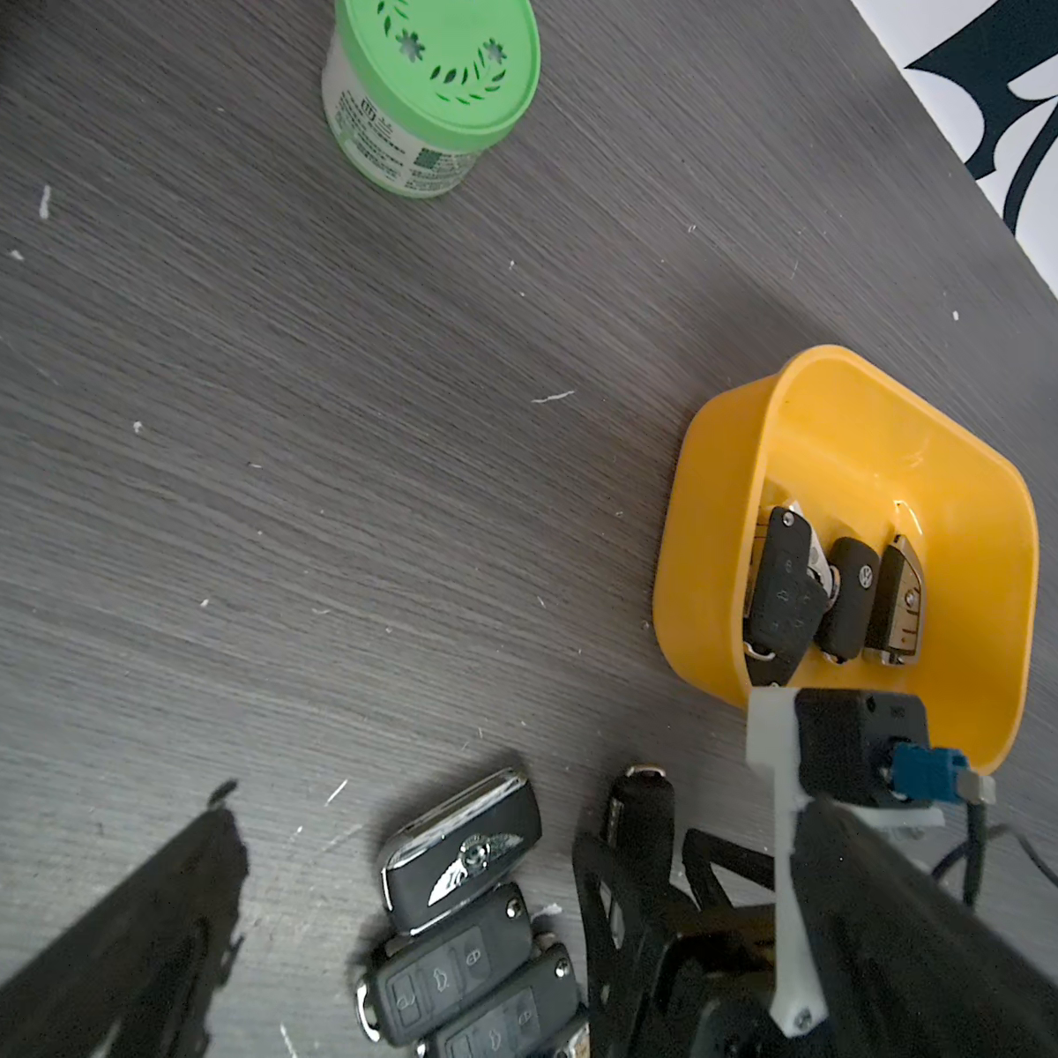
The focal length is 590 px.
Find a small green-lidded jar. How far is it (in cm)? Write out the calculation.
Pixel: (430, 75)
Edge pixels: (324, 99), (532, 99)
Size in the image = 532 - 324 = 208 px
Actual size ≈ 7.3 cm
Depth = focal length · actual size / size in the image = 590 · 7.3 / 208 = 20.7 cm
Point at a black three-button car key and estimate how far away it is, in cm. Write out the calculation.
Pixel: (436, 979)
Edge pixels: (425, 934), (471, 1005)
Size in the image = √((471 - 425)² + (1005 - 934)²) = 85 px
Actual size ≈ 3.1 cm
Depth = focal length · actual size / size in the image = 590 · 3.1 / 85 = 21.5 cm
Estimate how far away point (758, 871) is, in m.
0.24
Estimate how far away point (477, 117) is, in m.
0.20
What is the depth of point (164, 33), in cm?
19.9
